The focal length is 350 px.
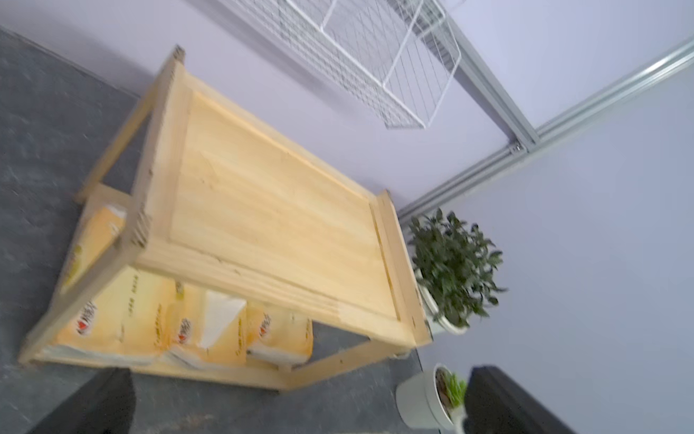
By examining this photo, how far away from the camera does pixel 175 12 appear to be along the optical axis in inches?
17.52

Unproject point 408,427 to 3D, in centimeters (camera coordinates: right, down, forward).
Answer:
(10.0, 34.1, 67.9)

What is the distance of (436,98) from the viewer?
697mm

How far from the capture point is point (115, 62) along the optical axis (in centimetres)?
46.7

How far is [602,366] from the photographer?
2.351ft

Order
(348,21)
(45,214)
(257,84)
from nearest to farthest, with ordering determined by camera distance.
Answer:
(45,214) < (348,21) < (257,84)

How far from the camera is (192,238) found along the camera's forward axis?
221 millimetres

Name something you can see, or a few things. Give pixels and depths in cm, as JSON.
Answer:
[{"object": "light wooden shelf", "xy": [275, 211], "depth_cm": 30.3}]

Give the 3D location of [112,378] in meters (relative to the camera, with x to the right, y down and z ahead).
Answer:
(-0.060, 0.039, 0.087)

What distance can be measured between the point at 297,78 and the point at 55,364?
49.3 cm

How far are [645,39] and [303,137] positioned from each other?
63.4 cm

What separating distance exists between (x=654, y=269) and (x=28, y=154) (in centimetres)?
95.8

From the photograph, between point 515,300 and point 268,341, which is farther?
point 515,300

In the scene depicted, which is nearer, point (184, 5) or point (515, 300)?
point (184, 5)

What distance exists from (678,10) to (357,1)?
566mm

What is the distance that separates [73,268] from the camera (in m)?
0.282

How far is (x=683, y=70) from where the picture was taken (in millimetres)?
755

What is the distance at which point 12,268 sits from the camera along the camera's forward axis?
298mm
